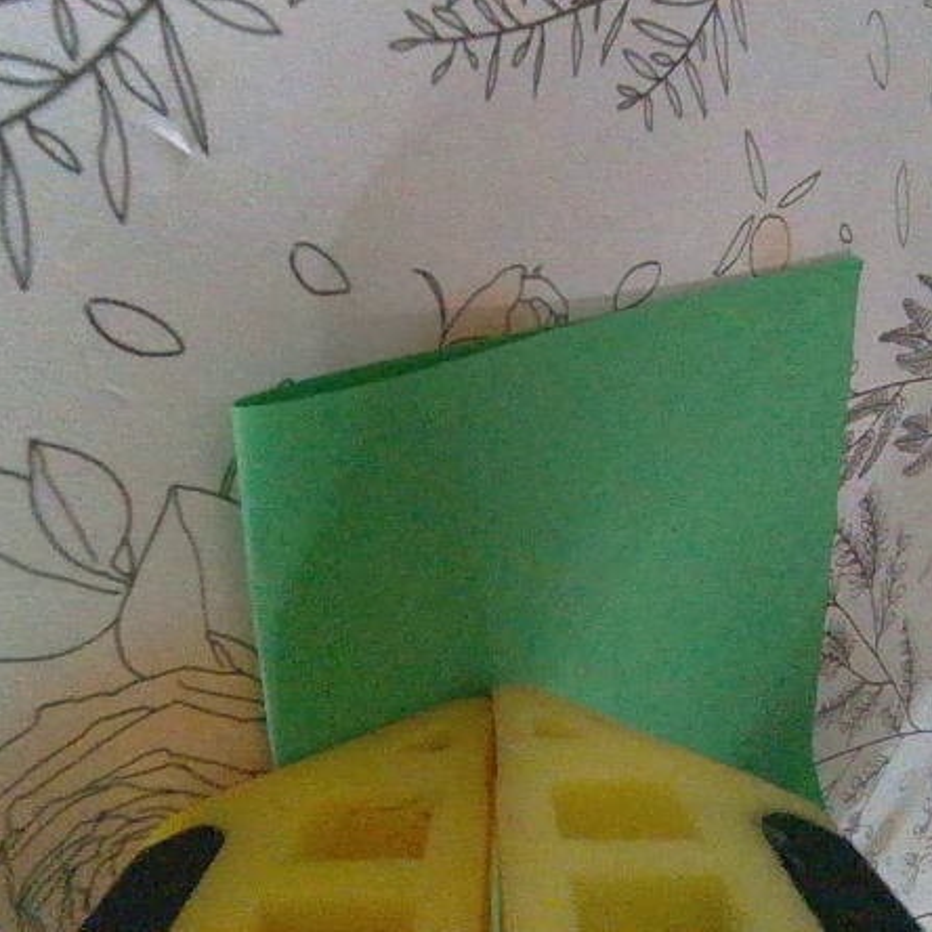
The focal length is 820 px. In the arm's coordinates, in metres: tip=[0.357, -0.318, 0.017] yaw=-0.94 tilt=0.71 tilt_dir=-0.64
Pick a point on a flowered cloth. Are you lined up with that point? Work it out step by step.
Flowered cloth: pixel (553, 156)
Going straight down, the gripper lands at: (489, 727)
Offset right in the image ~ 0.007 m
Offset up in the image ~ 0.063 m
Image right, in the arm's axes = (cos(yaw), sin(yaw)) = (cos(-0.94), sin(-0.94)) = (0.590, -0.808)
Image up, in the arm's axes = (-sin(yaw), cos(yaw)) = (0.808, 0.590)
Move = offset right * image right + offset up * image up = 0.007 * (0.590, -0.808) + 0.063 * (0.808, 0.590) = (0.055, 0.032) m
New position = tip + move = (0.357, -0.318) + (0.055, 0.032) = (0.412, -0.286) m
Distance to move = sqrt(0.055**2 + 0.032**2) = 0.064 m
Lined up (within 0.02 m)? 0.064 >= 0.02, so no
